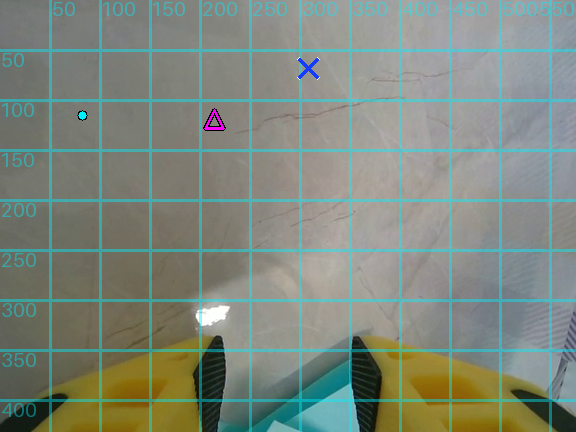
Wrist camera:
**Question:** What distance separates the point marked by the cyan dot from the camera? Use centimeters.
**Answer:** 6.7

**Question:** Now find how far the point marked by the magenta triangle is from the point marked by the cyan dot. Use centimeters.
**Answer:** 2.8

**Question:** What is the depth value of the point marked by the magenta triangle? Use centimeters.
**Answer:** 8.6

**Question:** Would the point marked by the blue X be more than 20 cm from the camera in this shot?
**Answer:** No.

